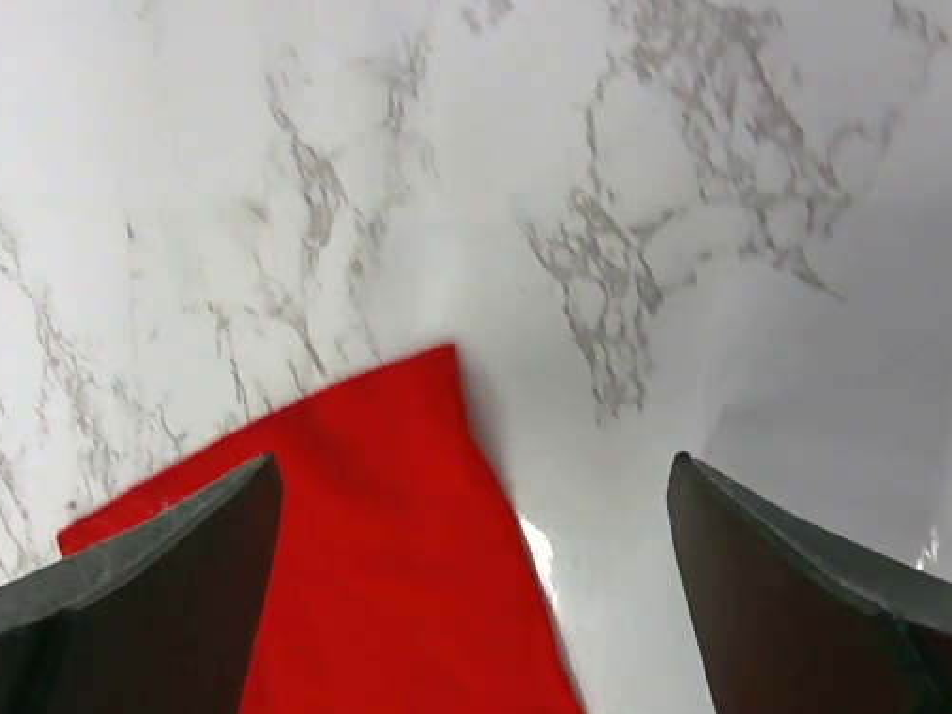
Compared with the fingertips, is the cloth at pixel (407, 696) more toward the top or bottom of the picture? bottom
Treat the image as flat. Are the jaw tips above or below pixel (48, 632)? above
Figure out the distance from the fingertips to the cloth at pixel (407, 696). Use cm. 8.2
